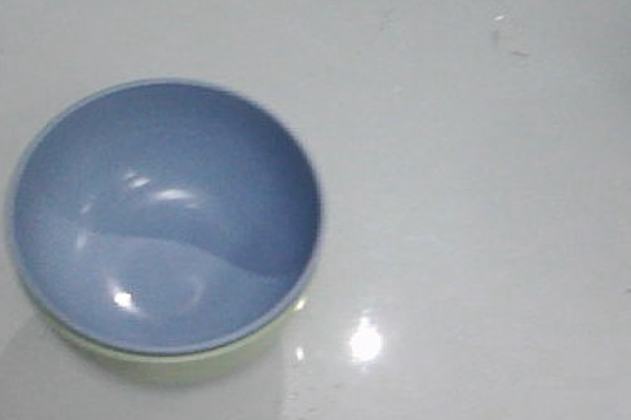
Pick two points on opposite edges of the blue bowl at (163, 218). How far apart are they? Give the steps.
Actual size ≈ 13.3 cm
Edges: (9, 219), (319, 219)
Apparent size = 319 − 9 = 310 px
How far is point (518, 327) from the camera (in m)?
0.419
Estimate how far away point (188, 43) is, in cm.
52.0
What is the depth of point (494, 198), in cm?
46.8
